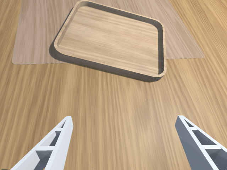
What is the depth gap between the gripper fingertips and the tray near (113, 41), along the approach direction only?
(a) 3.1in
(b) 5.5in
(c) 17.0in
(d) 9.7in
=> (d)
